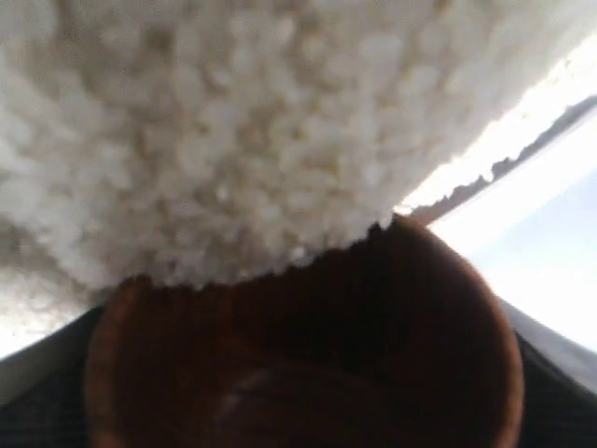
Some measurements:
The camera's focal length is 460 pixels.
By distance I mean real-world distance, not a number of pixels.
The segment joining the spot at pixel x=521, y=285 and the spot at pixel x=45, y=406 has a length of 0.530 m.
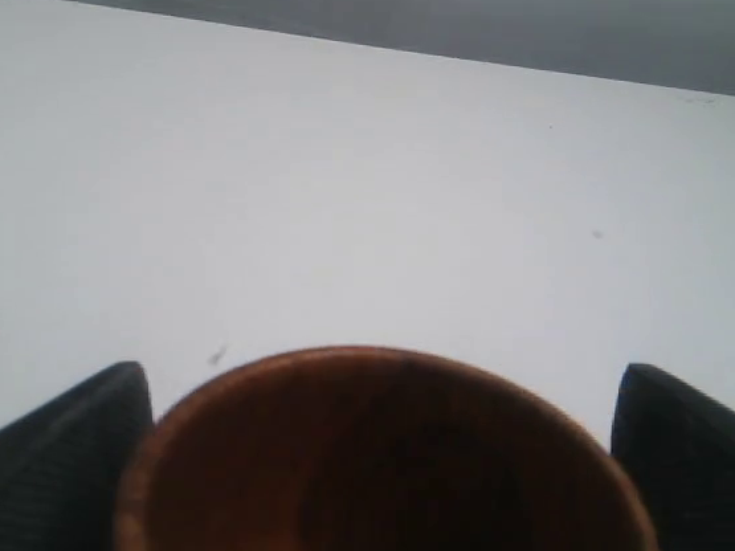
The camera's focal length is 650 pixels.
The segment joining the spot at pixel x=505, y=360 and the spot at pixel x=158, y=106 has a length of 0.220 m.
